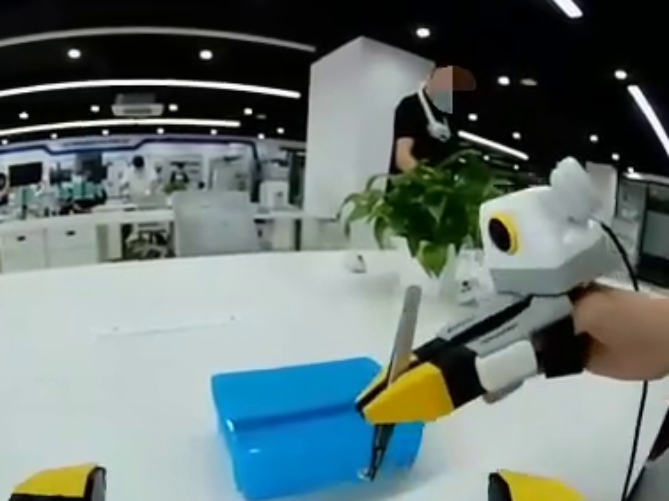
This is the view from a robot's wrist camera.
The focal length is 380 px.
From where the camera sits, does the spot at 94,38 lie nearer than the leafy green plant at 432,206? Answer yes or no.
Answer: No.
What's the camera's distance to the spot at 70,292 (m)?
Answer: Around 0.667 m.
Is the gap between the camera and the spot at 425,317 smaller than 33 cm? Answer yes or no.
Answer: No.
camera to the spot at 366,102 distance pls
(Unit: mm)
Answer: Around 3228 mm.
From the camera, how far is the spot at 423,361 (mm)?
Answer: Around 210 mm.
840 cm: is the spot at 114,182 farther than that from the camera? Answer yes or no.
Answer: No.
